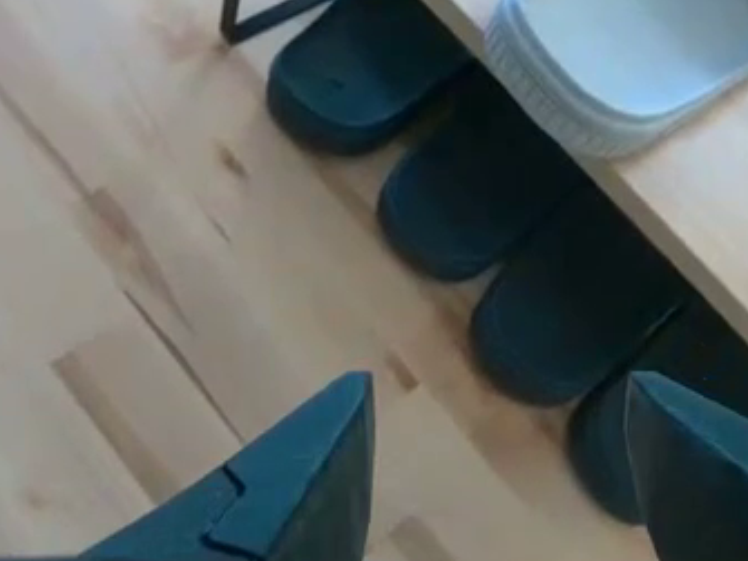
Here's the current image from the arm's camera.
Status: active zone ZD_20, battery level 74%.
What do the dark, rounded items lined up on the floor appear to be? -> They appear to be slide sandals or similar slip-on footwear.
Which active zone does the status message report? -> ZD_20
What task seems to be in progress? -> Possibly arranging footwear.
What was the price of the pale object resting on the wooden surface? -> The photo cannot show what that object cost.
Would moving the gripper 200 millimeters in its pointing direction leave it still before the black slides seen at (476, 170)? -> Yes
